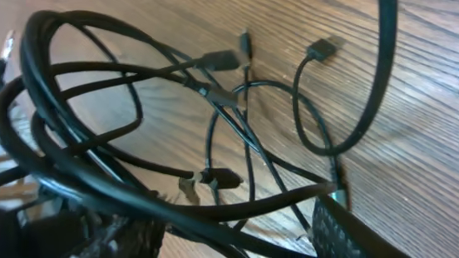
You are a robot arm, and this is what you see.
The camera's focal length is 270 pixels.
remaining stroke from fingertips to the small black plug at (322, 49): 14.7 cm
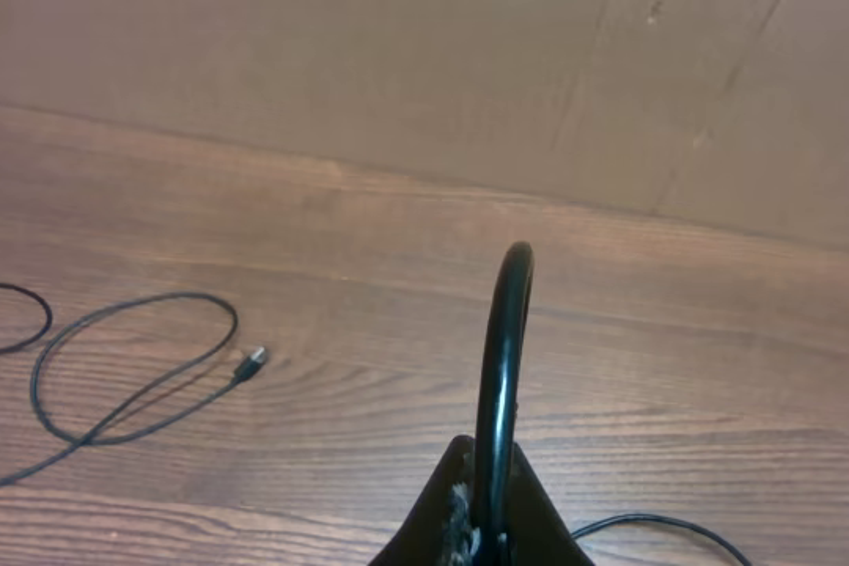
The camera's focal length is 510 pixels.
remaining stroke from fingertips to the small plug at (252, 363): 27.2 cm
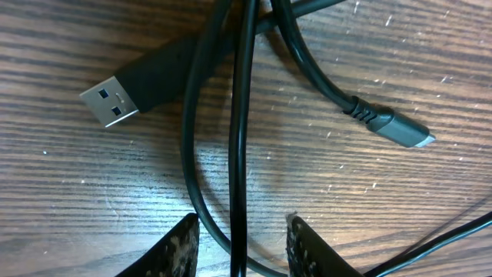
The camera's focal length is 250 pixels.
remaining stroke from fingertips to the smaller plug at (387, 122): 1.8 cm
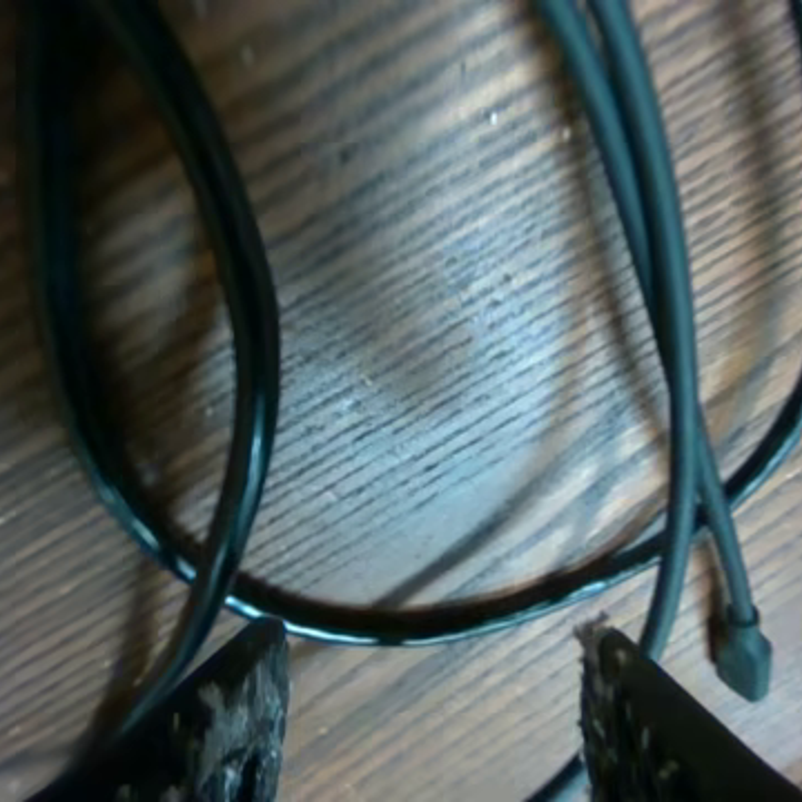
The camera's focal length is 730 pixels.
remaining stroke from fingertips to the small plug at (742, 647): 5.5 cm
